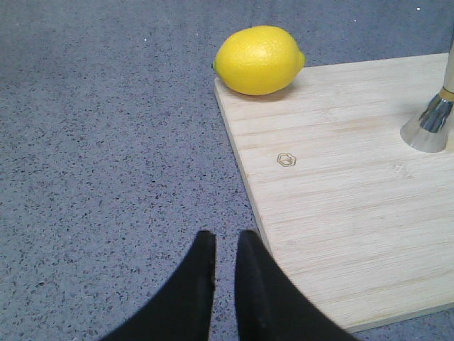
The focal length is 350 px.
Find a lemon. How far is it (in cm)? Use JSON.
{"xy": [259, 60], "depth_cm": 32.5}
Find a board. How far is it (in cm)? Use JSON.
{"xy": [353, 206], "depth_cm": 27.7}
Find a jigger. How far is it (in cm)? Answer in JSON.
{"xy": [426, 131], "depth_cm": 31.6}
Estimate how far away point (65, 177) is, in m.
0.311
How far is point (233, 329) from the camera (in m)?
0.230
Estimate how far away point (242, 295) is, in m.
0.102
